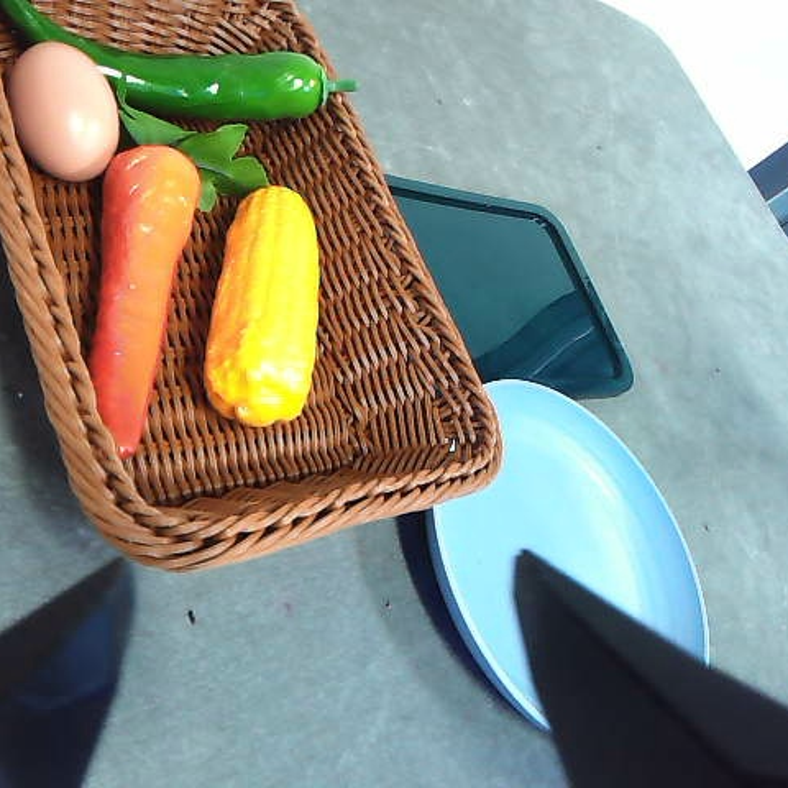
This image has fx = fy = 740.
The corn measures 4.5 cm across.
The picture puts the green pepper at a depth of 37.3 cm.
For the round pinkish fruit versus the plate, closer to the camera is the round pinkish fruit.
The distance between the camera and the orange carrot comes out to 29.5 cm.
